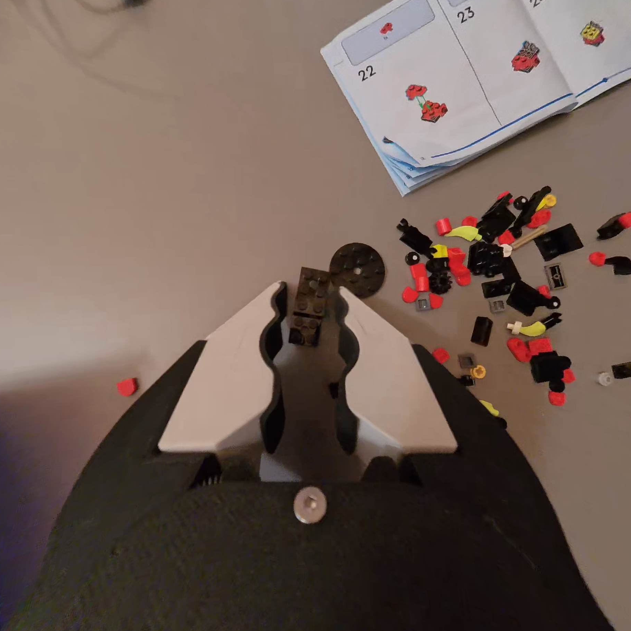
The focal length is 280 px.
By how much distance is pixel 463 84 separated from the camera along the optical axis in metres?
0.16

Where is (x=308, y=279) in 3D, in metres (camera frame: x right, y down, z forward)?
(-0.004, -0.020, 0.145)

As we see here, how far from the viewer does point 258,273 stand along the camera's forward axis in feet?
0.51

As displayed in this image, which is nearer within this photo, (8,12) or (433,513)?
(433,513)

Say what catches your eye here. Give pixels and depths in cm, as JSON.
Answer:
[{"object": "round black plate", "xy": [357, 270], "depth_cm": 16.0}, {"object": "open instruction booklet", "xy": [467, 82], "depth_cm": 16.3}]

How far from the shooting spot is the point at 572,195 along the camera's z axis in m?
0.18

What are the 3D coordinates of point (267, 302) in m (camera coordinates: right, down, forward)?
(-0.020, -0.006, 0.116)

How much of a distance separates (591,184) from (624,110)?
0.06 m

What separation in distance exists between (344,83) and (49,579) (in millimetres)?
227

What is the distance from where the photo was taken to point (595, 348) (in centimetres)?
17.2

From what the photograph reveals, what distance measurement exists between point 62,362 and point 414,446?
168 mm

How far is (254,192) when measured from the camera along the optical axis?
15.7 cm

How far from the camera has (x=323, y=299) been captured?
0.15m

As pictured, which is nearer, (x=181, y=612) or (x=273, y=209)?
(x=181, y=612)

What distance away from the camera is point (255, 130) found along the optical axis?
16.0 cm

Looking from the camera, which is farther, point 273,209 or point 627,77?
point 627,77

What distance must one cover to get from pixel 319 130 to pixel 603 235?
0.615ft

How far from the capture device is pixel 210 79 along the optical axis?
6.29 inches
